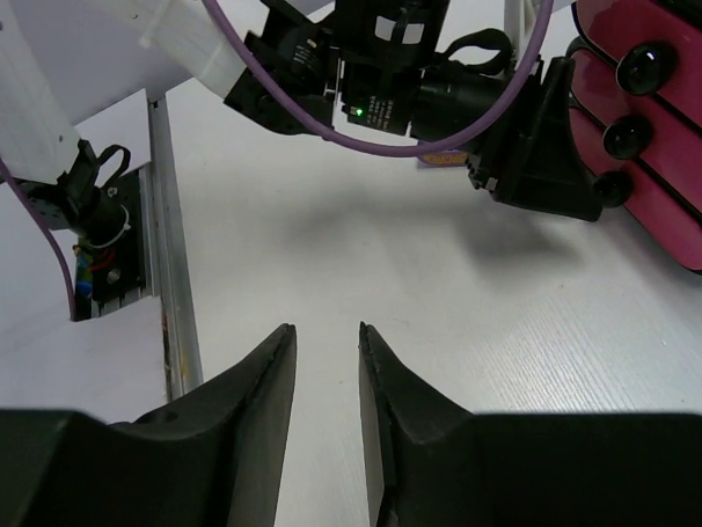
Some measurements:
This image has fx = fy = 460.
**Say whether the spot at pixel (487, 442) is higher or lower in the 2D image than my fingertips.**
Lower

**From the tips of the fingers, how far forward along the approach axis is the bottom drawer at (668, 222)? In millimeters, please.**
Approx. 168 mm

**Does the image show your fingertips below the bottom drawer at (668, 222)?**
Yes

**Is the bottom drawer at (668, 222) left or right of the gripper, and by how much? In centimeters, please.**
24.6 cm to the right

